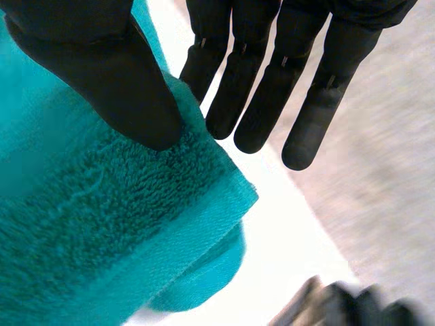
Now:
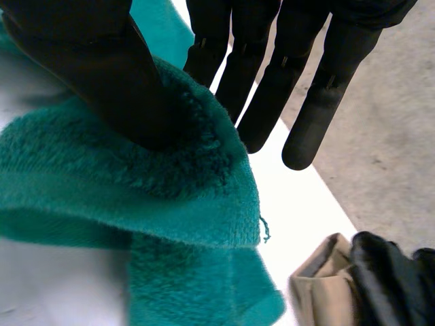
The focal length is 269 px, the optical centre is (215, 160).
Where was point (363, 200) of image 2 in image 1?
[349, 233]
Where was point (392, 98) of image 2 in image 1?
[376, 134]
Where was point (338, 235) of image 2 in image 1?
[315, 279]
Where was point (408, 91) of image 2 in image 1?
[391, 127]
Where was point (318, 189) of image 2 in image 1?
[303, 222]
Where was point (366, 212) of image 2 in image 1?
[352, 245]
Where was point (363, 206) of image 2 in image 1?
[349, 240]
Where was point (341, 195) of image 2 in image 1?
[327, 228]
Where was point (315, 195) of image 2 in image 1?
[300, 229]
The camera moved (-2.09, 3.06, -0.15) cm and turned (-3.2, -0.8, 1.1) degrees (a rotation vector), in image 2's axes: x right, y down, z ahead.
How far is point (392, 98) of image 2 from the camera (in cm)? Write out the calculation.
Match in image 1: (376, 134)
Lens distortion: small
Corrected for the turn = (376, 134) rotated by (3.2, 0.8, -1.1) degrees = (382, 115)
Shift in y = 115 − 98 = 17 px
Pixels from centre = 115 − 160 = -45 px
Depth = (focal length × move down − pixels from centre × move ahead) / shift = (269 × 3.06 − (-45) × (-0.15)) / 17 = (823.14 − 6.75) / 17 = 816.39 / 17 = 48.0 cm
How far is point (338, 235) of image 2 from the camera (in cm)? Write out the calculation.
Match in image 1: (315, 279)
Lens distortion: small
Corrected for the turn = (315, 279) rotated by (3.2, 0.8, -1.1) degrees = (319, 260)
Shift in y = 260 − 235 = 25 px
Pixels from centre = 260 − 160 = 100 px
Depth = (focal length × move down − pixels from centre × move ahead) / shift = (269 × 3.06 − 100 × (-0.15)) / 25 = (823.14 − (-15)) / 25 = 838.14 / 25 = 33.5 cm
